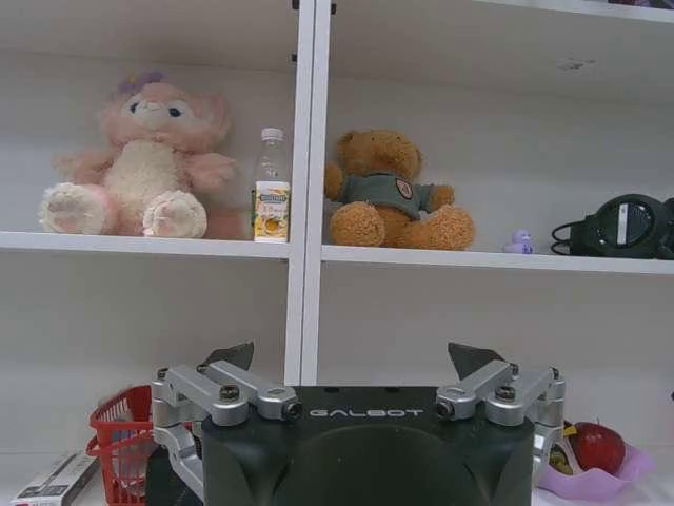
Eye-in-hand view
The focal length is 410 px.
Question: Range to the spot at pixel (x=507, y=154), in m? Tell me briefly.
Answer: 0.778 m, roughly.

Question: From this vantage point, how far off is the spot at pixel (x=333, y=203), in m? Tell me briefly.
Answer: 0.681 m from the camera.

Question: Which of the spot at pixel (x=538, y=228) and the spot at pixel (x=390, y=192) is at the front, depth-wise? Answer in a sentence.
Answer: The closer one is the spot at pixel (x=390, y=192).

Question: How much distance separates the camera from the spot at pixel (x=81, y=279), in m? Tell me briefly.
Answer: Depth: 0.685 m.

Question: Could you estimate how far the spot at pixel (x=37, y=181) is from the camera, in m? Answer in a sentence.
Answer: It's about 0.683 m away.

